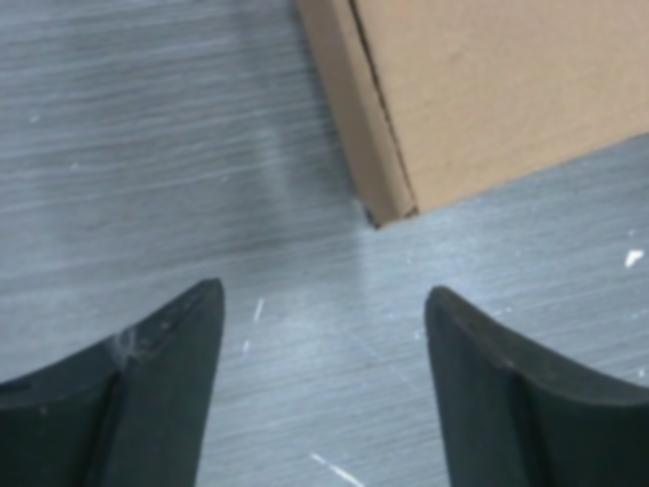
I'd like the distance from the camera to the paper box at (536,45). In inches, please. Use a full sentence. The range from the camera to the paper box at (536,45) is 6.2 inches.
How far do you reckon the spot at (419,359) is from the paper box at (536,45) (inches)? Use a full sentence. The straight-line distance between the spot at (419,359) and the paper box at (536,45) is 5.7 inches.
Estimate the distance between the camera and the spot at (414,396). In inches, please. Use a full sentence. Along the camera's viewing axis, the spot at (414,396) is 9.5 inches out.
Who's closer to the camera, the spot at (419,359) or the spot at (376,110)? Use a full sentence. Comparing the spot at (419,359) and the spot at (376,110), the smaller distance from the camera belongs to the spot at (376,110).
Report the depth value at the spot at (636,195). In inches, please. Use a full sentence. The range from the camera to the spot at (636,195) is 9.6 inches.
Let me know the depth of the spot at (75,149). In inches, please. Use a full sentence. By my estimate, the spot at (75,149) is 7.8 inches from the camera.
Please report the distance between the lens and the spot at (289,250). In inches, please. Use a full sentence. Seen from the camera, the spot at (289,250) lies at a depth of 8.6 inches.
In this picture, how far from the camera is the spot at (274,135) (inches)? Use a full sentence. Seen from the camera, the spot at (274,135) lies at a depth of 8.2 inches.
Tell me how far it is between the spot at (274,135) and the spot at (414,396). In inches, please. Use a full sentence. As the crow flies, the spot at (274,135) to the spot at (414,396) is 5.4 inches.
